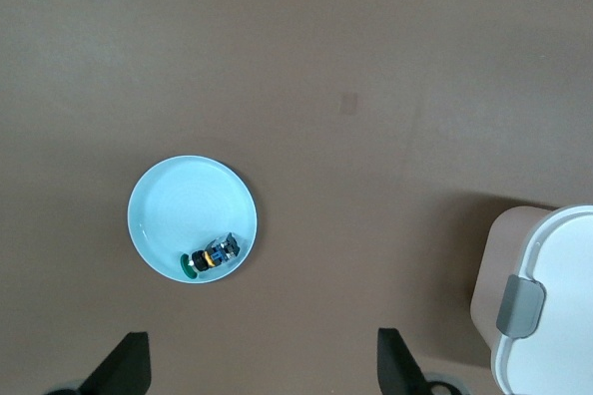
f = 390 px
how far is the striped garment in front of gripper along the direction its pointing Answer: No striped garment in view, so I can't say.
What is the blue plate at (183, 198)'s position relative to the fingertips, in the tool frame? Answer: From the current fingertip position, the blue plate at (183, 198) is reached by moving 146mm left, 17mm up and 399mm forward.
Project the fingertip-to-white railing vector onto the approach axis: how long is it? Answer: This photo doesn't show any white railing.
